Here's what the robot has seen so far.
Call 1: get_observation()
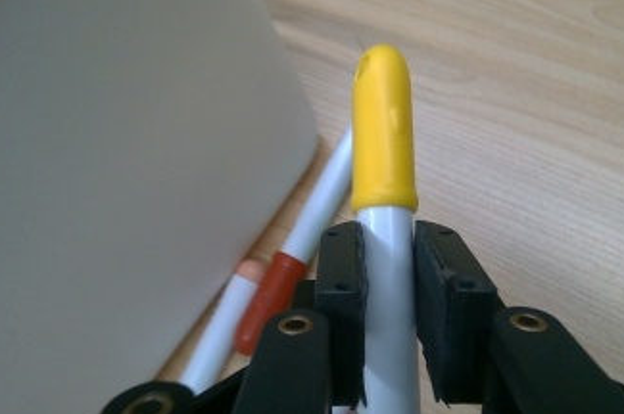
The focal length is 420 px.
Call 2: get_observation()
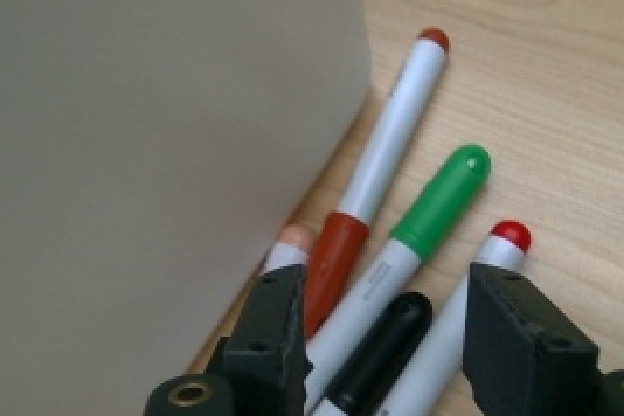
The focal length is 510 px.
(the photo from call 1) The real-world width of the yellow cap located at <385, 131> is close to 1.5 centimeters.
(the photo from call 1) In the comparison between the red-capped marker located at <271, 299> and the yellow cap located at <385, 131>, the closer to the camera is the yellow cap.
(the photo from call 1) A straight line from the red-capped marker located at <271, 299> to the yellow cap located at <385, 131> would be 10.6 centimeters long.
